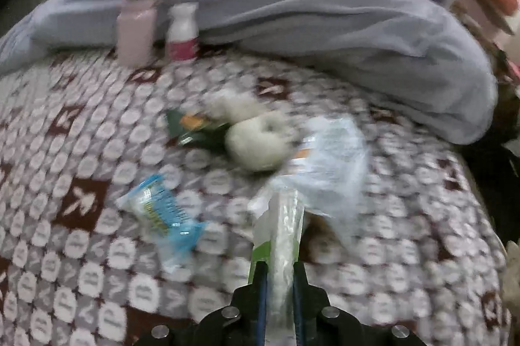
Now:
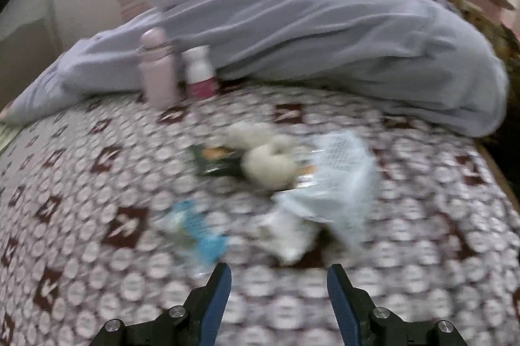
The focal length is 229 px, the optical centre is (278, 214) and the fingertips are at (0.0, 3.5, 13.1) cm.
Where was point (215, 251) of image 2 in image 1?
[192, 240]
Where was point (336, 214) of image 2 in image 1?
[335, 208]
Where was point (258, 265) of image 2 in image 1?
[238, 257]
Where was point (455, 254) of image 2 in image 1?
[434, 256]
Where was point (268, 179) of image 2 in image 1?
[255, 158]
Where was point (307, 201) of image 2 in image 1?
[306, 190]
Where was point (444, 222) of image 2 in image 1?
[426, 223]
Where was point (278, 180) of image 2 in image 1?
[267, 161]
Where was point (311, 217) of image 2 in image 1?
[308, 209]
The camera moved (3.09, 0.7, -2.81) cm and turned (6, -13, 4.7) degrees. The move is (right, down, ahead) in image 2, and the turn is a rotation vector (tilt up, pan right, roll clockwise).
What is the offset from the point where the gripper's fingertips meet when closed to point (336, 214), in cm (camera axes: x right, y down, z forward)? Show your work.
In image 1: (335, 208)
Lens distortion: small
Corrected for the turn = (335, 208) rotated by (-6, 13, -4.7) degrees = (395, 225)
Disparity in x = 395 - 336 = 59 px
Pixels from centre = 395 - 278 = 117 px
Depth = (focal length · move right - pixels from centre · move ahead) / disparity = (229 · 3.09 - 117 · (-2.81)) / 59 = (707.61 - (-328.77)) / 59 = 1036.38 / 59 = 17.6 cm
Right of the camera = (x - centre x) · depth / focal length = (336 - 278) · 17.6 / 229 = 4.5 cm
Down from the camera = (y - centre y) · depth / focal length = (214 - 214) · 17.6 / 229 = 0.0 cm
From the fingertips = (right, down, depth) - fingertips = (4.5, 0.0, 17.6) - (0.0, 3.5, 13.1) = (4.5, -3.5, 4.5) cm
Between the fingers? no
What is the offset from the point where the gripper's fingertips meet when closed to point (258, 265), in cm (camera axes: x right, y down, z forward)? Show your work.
In image 1: (238, 257)
Lens distortion: small
Corrected for the turn = (238, 257) rotated by (-6, 13, -4.7) degrees = (295, 283)
Disparity in x = 295 - 258 = 37 px
Pixels from centre = 295 - 278 = 17 px
Depth = (focal length · move right - pixels from centre · move ahead) / disparity = (229 · 3.09 - 17 · (-2.81)) / 37 = (707.61 - (-47.77)) / 37 = 755.38 / 37 = 20.4 cm
Right of the camera = (x - centre x) · depth / focal length = (258 - 278) · 20.4 / 229 = -1.8 cm
Down from the camera = (y - centre y) · depth / focal length = (265 - 214) · 20.4 / 229 = 4.5 cm
From the fingertips = (right, down, depth) - fingertips = (-1.8, 4.5, 20.4) - (0.0, 3.5, 13.1) = (-1.8, 1.0, 7.3) cm
Between the fingers? no
